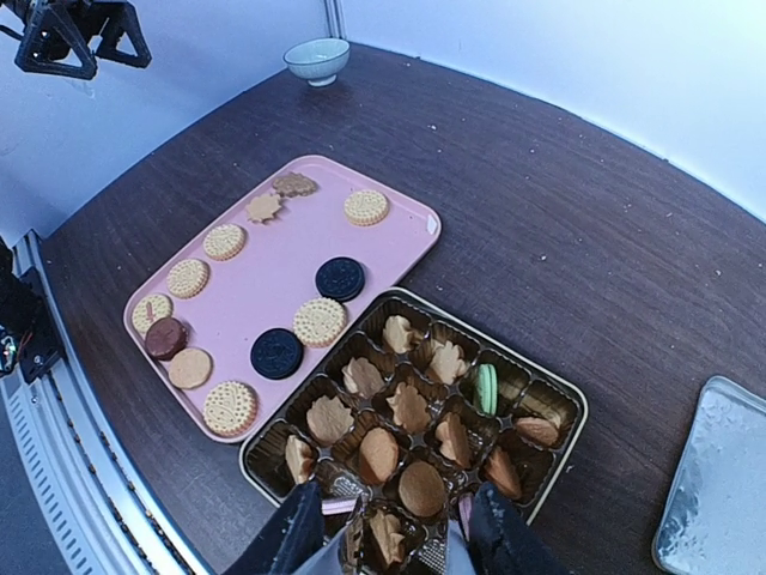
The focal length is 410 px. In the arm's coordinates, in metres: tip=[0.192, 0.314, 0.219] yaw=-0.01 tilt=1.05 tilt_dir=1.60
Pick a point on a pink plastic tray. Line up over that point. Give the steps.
Pink plastic tray: at (254, 294)
Where the gripper would land: (414, 528)
Error right in the image ≈ -0.150 m
Error up in the image ≈ 0.213 m
Image right, in the arm's axes = (cos(yaw), sin(yaw)) = (cos(-0.01), sin(-0.01)) = (1.000, -0.010)
Image up, in the arm's axes = (-sin(yaw), cos(yaw)) = (0.010, 1.000)
Move = error right × image right + error up × image up = -0.150 × (1.000, -0.010) + 0.213 × (0.010, 1.000) = (-0.148, 0.214) m
New position = tip + move = (0.192, 0.314) + (-0.148, 0.214) = (0.044, 0.528) m
Length of the move = √((-0.148)² + 0.214²) = 0.260 m
Lined up to begin with (within 0.02 m)? 0.260 ≥ 0.02, so no
